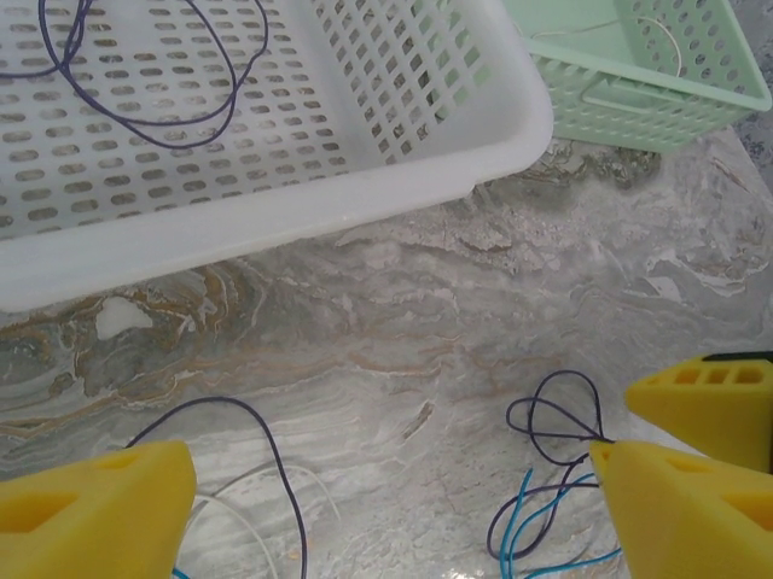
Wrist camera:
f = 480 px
Can you tell me whether the teal basket at (619,93) or the white basket at (412,101) is closer to the gripper's fingertips?
a) the teal basket b) the white basket
b
With the marble at (382,343) as the reference, is the teal basket at (619,93) to its left or right in the image?
a) left b) right
b
Direction in the image for moving the teal basket at (619,93) to the marble at (382,343)? Choose up or down.
a) down b) up
a
